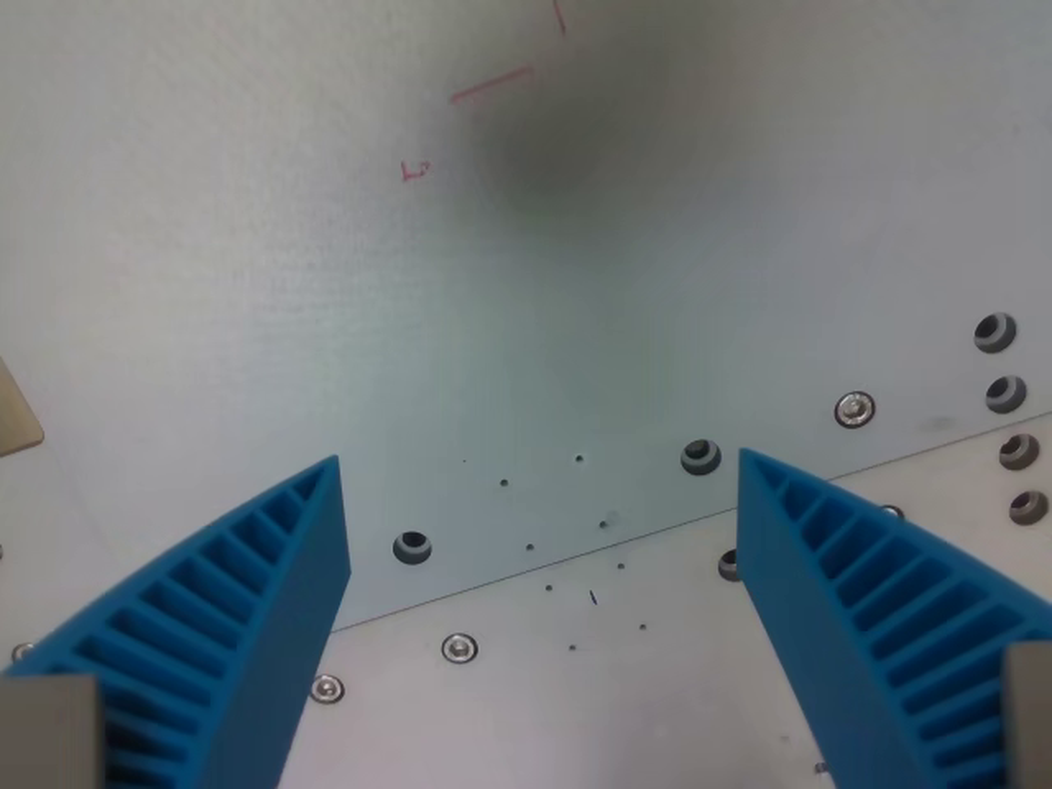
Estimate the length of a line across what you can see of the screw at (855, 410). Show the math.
Physical size ≈ 2.0 cm
Opposite edges: (834, 410), (875, 410)
Apparent size = 875 - 834 = 41 px
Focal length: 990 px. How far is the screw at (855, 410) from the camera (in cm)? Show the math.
Depth = focal length × physical size / apparent size = 990 × 2.0 / 41 = 48.3 cm
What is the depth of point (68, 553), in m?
0.513
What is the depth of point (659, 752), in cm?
58.1
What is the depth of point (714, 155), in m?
0.431
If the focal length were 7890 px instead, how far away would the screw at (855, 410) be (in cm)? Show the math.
Depth = focal length × physical size / apparent size = 7890 × 2.0 / 41 = 384.9 cm
